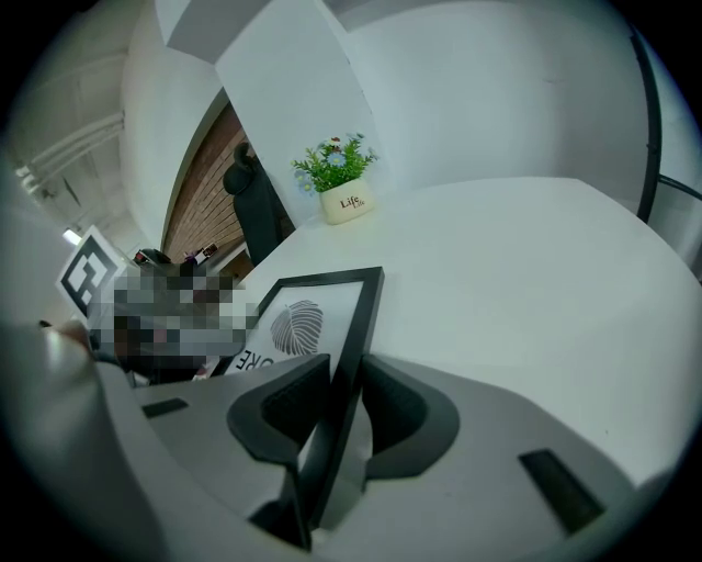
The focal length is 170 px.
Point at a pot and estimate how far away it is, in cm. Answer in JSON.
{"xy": [349, 202], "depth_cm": 33.5}
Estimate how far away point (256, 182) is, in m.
0.57
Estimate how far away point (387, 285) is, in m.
0.16
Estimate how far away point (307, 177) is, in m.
0.29
